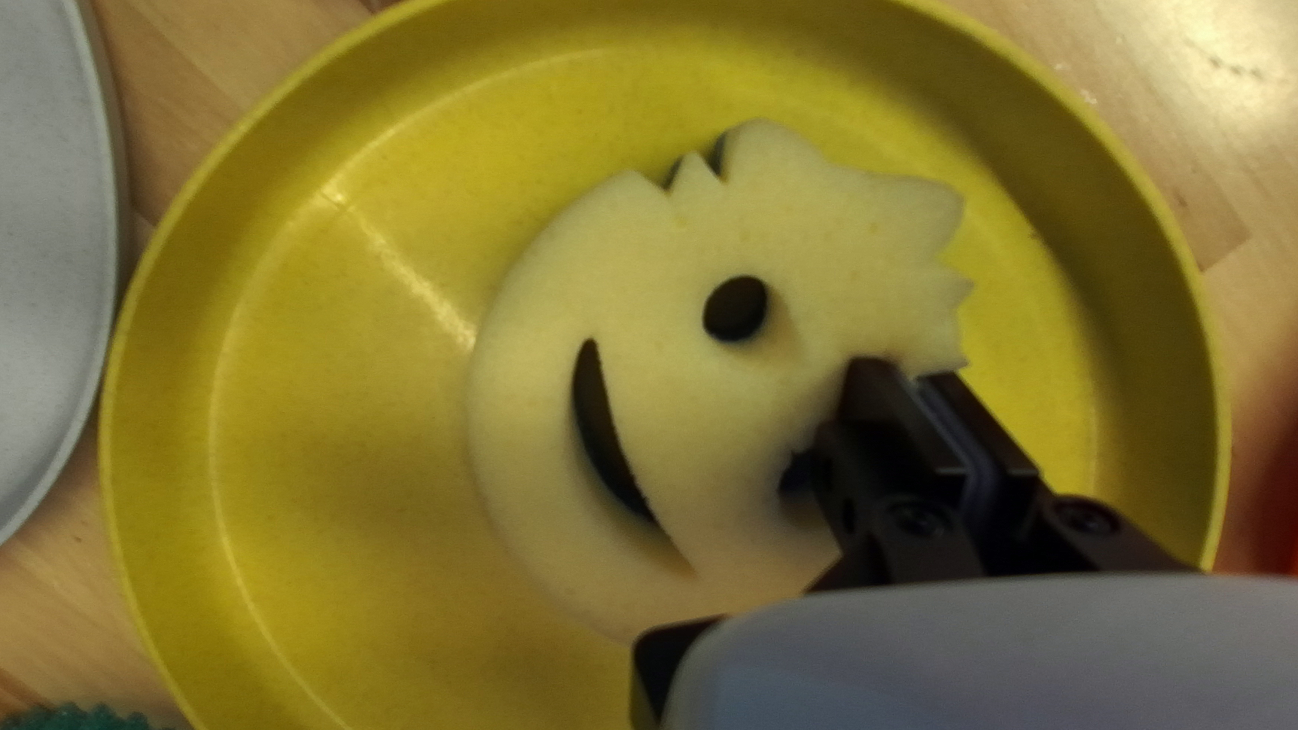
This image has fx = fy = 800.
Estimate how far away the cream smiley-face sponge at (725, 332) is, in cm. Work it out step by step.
Actual size ≈ 10.6 cm
Edge pixels: (552, 597), (836, 164)
Size in pixels = √((836 - 552)² + (597 - 164)²) = 518 px
Distance = focal length · actual size / size in pixels = 800 · 10.6 / 518 = 16.4 cm
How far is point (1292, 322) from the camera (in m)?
0.183
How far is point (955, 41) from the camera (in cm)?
14.4
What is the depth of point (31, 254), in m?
0.189
